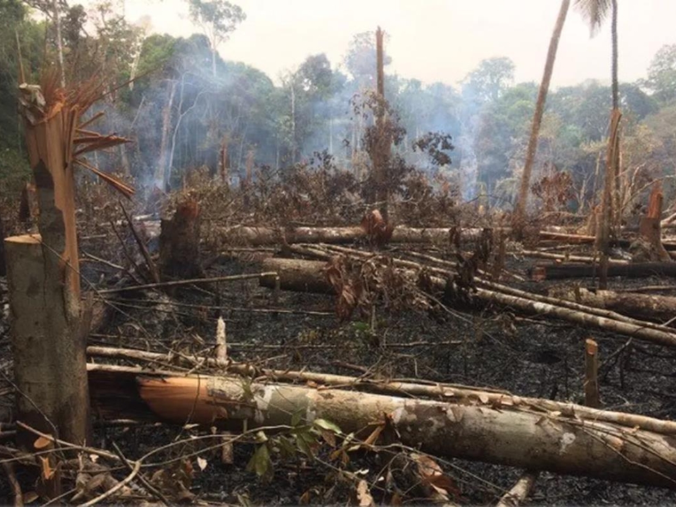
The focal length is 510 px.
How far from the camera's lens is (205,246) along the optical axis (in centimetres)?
717

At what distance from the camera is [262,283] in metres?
5.35

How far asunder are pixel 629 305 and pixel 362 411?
331 centimetres

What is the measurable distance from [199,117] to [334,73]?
13.2m

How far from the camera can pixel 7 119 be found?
15342 millimetres

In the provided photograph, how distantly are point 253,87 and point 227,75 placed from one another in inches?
77.3

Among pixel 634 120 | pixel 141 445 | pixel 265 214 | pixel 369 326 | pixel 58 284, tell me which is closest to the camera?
pixel 58 284

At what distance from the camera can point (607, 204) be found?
7.58m

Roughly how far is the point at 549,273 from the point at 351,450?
4924mm

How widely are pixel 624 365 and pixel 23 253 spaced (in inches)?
143

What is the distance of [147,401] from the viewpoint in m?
2.38

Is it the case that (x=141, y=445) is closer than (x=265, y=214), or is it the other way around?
(x=141, y=445)

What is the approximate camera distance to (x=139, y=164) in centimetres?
2636

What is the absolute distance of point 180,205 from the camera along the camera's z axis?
5349mm

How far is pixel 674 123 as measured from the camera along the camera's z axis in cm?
2769

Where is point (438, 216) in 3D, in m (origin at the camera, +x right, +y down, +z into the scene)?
(1.99, -0.74, 10.03)

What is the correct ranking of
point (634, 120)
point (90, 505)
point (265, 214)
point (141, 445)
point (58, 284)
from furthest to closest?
point (634, 120)
point (265, 214)
point (141, 445)
point (58, 284)
point (90, 505)

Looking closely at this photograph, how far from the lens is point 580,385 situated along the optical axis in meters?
3.44

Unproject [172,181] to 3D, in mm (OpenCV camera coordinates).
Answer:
(-9338, -4061, 28759)

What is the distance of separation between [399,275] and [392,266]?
0.11m

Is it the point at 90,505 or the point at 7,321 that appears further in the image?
the point at 7,321

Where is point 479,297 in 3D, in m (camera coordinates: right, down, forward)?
(1.28, 0.40, 4.59)

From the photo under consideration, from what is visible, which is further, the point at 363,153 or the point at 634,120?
the point at 634,120
